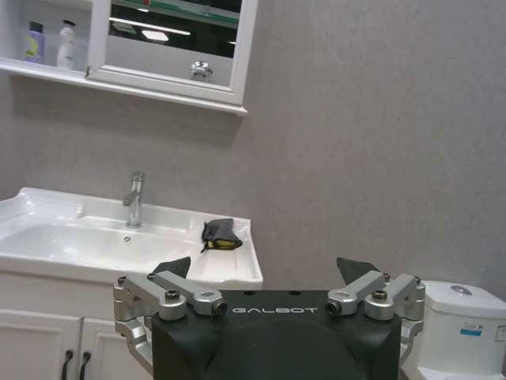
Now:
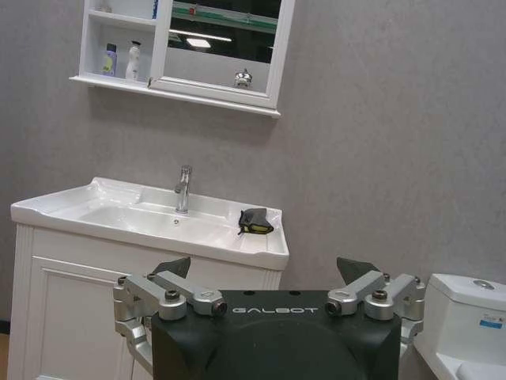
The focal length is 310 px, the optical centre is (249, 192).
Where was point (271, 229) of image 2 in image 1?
[239, 243]
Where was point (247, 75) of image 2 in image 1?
[206, 64]
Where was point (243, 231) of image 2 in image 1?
[207, 248]
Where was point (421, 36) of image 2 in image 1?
[396, 27]
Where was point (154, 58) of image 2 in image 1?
[92, 43]
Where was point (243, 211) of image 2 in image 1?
[206, 223]
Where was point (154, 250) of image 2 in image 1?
[93, 284]
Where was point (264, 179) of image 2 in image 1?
[229, 185]
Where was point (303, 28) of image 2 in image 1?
[269, 13]
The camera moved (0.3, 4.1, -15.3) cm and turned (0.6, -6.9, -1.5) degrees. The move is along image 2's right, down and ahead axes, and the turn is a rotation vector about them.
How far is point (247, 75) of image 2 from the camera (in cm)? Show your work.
Same point in image 1: (206, 64)
Lens distortion: small
Corrected for the turn = (206, 64) rotated by (-0.6, 6.9, 1.5) degrees = (247, 68)
Shift in y = 68 - 75 = -7 px, too small to triangulate
Estimated depth ≈ 115.4 cm
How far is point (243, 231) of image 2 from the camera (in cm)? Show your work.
Same point in image 1: (207, 248)
Lens distortion: small
Corrected for the turn = (207, 248) rotated by (-0.6, 6.9, 1.5) degrees = (243, 250)
Shift in y = 250 - 231 = 19 px
Pixels from centre = 250 - 192 = 58 px
Depth = (focal length × move down - pixels from centre × move ahead) / shift = (310 × 4.1 - 58 × (-15.3)) / 19 = (1271 - (-887.4)) / 19 = 2158.4 / 19 = 113.6 cm
